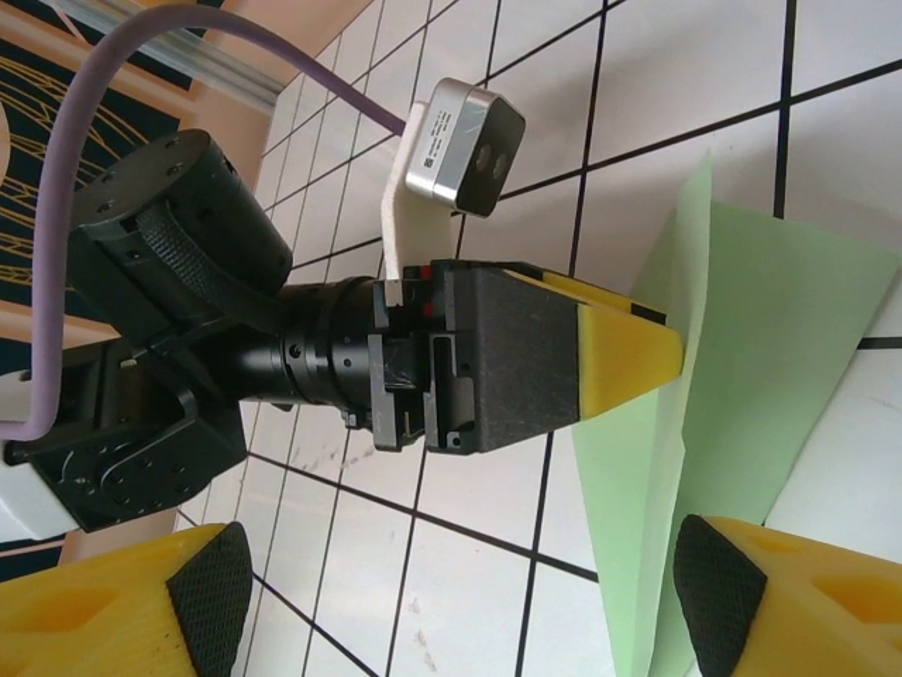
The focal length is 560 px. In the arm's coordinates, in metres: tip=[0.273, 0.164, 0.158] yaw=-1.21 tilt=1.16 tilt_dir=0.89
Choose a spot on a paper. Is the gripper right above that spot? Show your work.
Paper: at (788, 353)
Going straight down, the gripper lands at: (807, 573)
Error right in the image ~ 0.015 m (measured parallel to the ground, though from here the point appears left of the landing spot)
Error up in the image ~ 0.073 m
Image right, in the arm's axes = (cos(yaw), sin(yaw)) = (cos(-1.21), sin(-1.21)) = (0.353, -0.936)
Image up, in the arm's axes = (-sin(yaw), cos(yaw)) = (0.936, 0.353)
Move = error right * image right + error up * image up = 0.015 * (0.353, -0.936) + 0.073 * (0.936, 0.353) = (0.074, 0.012) m
Goal = tip + move = (0.273, 0.164) + (0.074, 0.012) = (0.347, 0.176) m
Length of the move = sqrt(0.074**2 + 0.012**2) = 0.075 m
Lined up (within 0.02 m)? 0.075 >= 0.02, so no
